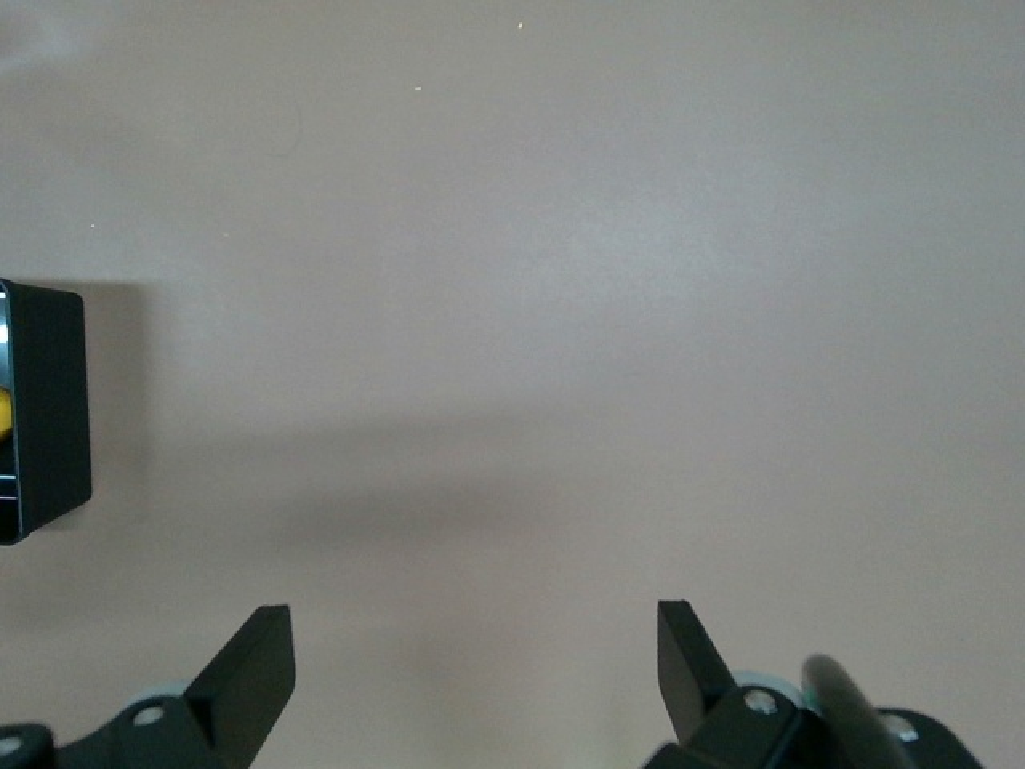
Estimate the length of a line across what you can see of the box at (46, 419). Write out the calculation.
Real span ≈ 22.5 cm
Edge pixels: (46, 289), (46, 524)
Apparent span = 524 - 289 = 235 px
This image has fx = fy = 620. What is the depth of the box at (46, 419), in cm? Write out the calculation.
Distance from the camera = focal length * real span / apparent span = 620 * 22.5 / 235 = 59.4 cm
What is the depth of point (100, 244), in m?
0.63
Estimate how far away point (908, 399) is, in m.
0.61
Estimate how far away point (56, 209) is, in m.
0.63
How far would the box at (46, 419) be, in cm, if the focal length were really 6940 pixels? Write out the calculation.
Distance from the camera = focal length * real span / apparent span = 6940 * 22.5 / 235 = 664.5 cm
